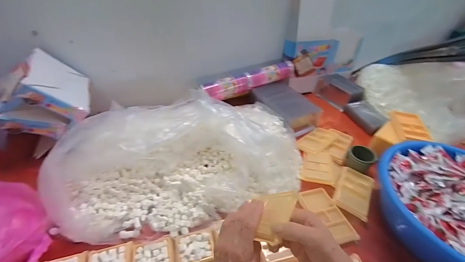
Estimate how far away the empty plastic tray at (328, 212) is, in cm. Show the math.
Endpoints: (306, 190), (356, 240)
Physical size: about 16.2 cm
Apparent size = sqrt((356 - 306)^2 + (240 - 190)^2) = 71 px
Focal length: about 220 px
Depth = focal length * physical size / apparent size = 220 * 16.2 / 71 = 50.2 cm
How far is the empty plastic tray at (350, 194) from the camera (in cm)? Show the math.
Endpoints: (361, 173), (348, 212)
Physical size: about 10.3 cm
Apparent size = sqrt((361 - 348)^2 + (212 - 173)^2) = 41 px
Depth = focal length * physical size / apparent size = 220 * 10.3 / 41 = 55.3 cm
